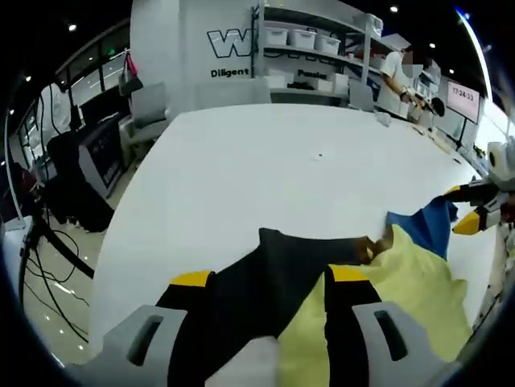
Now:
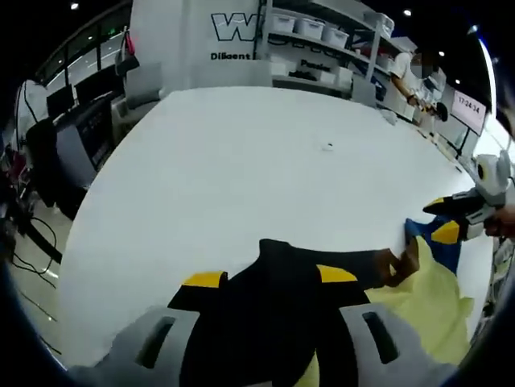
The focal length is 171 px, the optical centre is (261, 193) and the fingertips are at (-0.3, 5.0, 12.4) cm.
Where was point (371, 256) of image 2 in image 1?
[352, 242]
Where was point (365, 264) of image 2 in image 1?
[346, 246]
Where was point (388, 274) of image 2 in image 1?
[366, 256]
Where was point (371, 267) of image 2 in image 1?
[352, 251]
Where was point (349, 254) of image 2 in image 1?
[333, 241]
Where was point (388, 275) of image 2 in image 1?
[366, 256]
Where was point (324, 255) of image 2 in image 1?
[311, 241]
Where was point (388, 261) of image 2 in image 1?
[365, 245]
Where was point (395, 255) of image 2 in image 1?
[372, 240]
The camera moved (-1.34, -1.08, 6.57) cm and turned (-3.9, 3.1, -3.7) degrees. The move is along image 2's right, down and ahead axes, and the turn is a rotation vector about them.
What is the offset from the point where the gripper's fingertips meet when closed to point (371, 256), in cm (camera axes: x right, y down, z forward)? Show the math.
Match in image 1: (352, 242)
Lens distortion: too large to triangulate
Estimated depth ~ 15.5 cm
Right of the camera ~ 12.5 cm
Down from the camera ~ 7.1 cm
Offset = (right, down, depth) - fingertips = (12.5, 7.1, 15.5) - (-0.3, 5.0, 12.4) = (12.8, 2.1, 3.1) cm
Would closing now pinch that exact spot? no
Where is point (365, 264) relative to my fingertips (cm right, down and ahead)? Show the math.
Match in image 1: (346, 246)
Lens distortion: too large to triangulate
Estimated depth ~ 14.7 cm
Right of the camera ~ 11.2 cm
Down from the camera ~ 7.5 cm
Offset = (right, down, depth) - fingertips = (11.2, 7.5, 14.7) - (-0.3, 5.0, 12.4) = (11.5, 2.5, 2.3) cm
Would closing now pinch that exact spot? no
